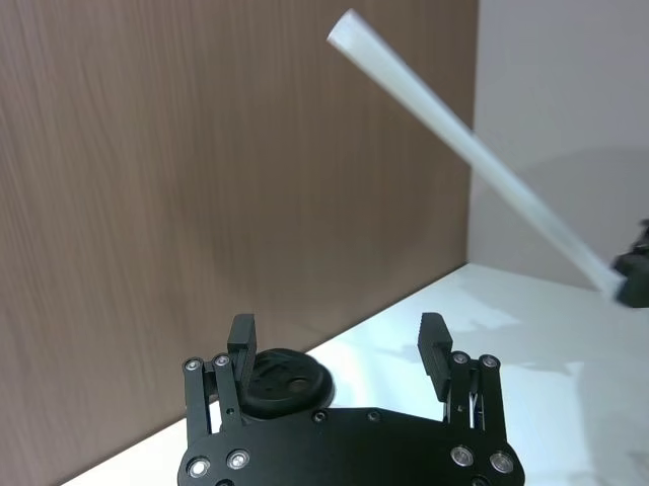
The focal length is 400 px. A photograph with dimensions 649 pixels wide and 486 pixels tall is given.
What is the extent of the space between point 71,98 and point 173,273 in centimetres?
18.2

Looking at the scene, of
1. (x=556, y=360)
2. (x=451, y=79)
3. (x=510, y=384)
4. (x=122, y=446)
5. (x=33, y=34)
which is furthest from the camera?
(x=451, y=79)

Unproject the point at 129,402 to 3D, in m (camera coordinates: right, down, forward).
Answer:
(-0.198, 0.161, 0.404)

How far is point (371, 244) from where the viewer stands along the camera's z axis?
2.066 feet

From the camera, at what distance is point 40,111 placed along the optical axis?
0.310m

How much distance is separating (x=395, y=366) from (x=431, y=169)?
1.184 ft

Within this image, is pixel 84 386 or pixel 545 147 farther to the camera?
pixel 545 147

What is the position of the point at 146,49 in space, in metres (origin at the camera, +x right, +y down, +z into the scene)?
(-0.158, -0.175, 0.353)

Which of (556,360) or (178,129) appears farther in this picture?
(556,360)

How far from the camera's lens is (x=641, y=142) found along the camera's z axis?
2.008ft

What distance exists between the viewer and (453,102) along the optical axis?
0.717m

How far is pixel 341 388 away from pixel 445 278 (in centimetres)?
40.1

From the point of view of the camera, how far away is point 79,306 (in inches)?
14.02

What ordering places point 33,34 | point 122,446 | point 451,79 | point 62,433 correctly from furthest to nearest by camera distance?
point 451,79, point 122,446, point 62,433, point 33,34

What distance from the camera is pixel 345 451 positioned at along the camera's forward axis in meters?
0.124

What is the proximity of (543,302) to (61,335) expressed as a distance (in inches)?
27.44

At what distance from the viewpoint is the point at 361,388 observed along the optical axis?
1.581 feet

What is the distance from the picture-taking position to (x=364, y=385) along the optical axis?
0.488 meters

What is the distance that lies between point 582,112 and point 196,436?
2.480 feet

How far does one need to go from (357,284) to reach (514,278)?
36.3cm

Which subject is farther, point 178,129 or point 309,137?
point 309,137

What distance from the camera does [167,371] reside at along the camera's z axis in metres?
0.428

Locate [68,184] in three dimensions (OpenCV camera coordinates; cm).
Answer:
(-21.5, -5.1, 33.3)
